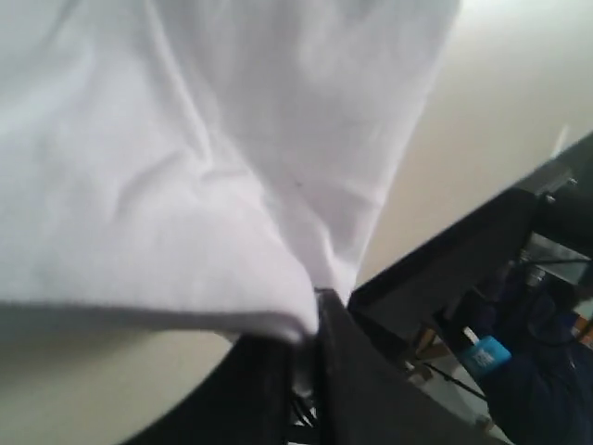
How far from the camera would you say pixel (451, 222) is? Maybe 0.383m.
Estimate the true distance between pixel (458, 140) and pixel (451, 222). Around 0.087m.
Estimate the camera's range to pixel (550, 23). Looks like 0.364m.
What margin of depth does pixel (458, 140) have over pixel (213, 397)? Looks like 0.253m.
